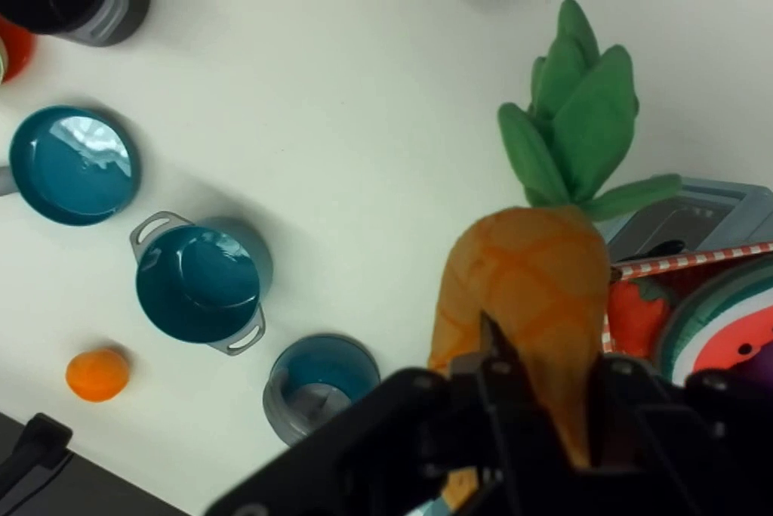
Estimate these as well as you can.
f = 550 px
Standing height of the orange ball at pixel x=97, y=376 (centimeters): 3
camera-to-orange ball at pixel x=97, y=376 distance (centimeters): 58
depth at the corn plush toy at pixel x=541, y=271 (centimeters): 15
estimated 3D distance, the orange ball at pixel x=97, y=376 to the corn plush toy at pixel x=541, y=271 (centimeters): 58
